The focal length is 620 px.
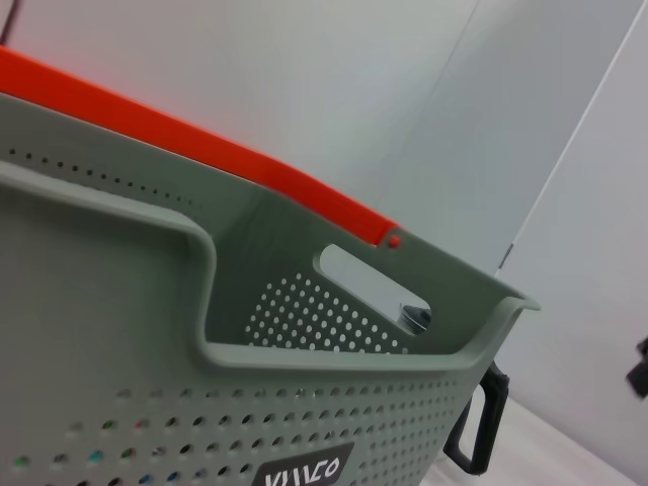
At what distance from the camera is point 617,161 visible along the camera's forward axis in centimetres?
87.7

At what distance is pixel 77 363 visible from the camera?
0.504 feet

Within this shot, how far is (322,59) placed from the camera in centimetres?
51.8

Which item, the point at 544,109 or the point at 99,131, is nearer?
the point at 99,131

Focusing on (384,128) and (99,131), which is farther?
(384,128)

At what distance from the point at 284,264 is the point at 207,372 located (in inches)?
12.48

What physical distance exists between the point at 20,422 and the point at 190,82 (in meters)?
0.34

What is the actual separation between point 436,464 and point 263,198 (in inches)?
11.69

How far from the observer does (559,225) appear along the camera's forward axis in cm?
91.9

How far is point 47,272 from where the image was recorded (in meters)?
0.14

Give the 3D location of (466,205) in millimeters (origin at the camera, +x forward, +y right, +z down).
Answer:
(794, 191, -54)

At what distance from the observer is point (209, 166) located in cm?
46.0

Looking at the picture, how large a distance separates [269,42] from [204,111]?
2.97 inches

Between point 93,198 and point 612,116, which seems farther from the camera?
point 612,116

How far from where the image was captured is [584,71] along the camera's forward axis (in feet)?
2.78

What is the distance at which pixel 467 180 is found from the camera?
76.7 cm

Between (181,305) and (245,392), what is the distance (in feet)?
0.17

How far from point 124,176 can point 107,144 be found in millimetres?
26

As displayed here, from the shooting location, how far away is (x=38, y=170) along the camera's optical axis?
1.240ft

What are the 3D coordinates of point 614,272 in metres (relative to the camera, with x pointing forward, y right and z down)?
(0.863, 0.411, 0.035)

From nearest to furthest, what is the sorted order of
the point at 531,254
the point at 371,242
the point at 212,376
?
the point at 212,376, the point at 371,242, the point at 531,254

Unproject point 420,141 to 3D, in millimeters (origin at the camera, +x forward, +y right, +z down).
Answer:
(662, 111, -114)

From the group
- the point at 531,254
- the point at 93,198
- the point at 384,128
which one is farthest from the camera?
the point at 531,254
